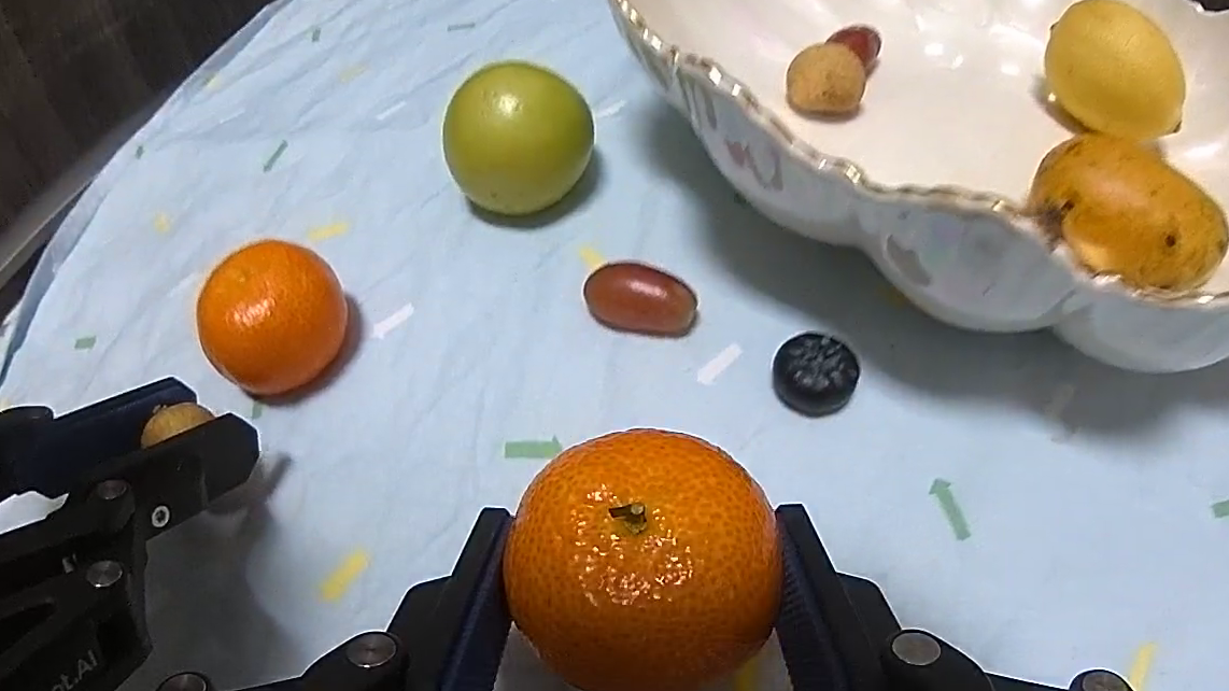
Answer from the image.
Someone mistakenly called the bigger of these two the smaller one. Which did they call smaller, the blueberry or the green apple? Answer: The green apple
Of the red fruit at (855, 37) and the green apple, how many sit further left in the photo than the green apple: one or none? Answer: None
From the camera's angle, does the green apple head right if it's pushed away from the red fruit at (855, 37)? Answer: No
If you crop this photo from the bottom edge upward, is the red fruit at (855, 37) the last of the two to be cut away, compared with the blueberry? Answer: Yes
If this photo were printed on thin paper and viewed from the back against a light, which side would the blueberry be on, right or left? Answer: Left
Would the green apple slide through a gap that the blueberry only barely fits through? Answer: No
